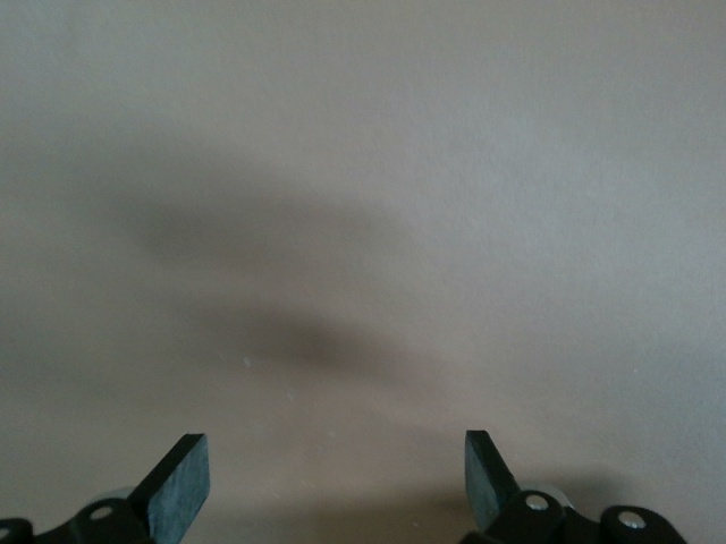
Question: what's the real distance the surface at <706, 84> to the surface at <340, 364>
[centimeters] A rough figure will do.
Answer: About 23 centimeters

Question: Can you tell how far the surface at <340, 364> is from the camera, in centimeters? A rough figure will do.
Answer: About 24 centimeters

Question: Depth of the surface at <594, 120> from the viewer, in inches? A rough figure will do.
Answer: About 9 inches

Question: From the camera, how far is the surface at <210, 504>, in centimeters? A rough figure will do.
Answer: About 26 centimeters

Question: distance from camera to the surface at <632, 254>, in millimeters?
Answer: About 230 millimeters

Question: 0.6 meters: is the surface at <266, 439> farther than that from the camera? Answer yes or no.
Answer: No

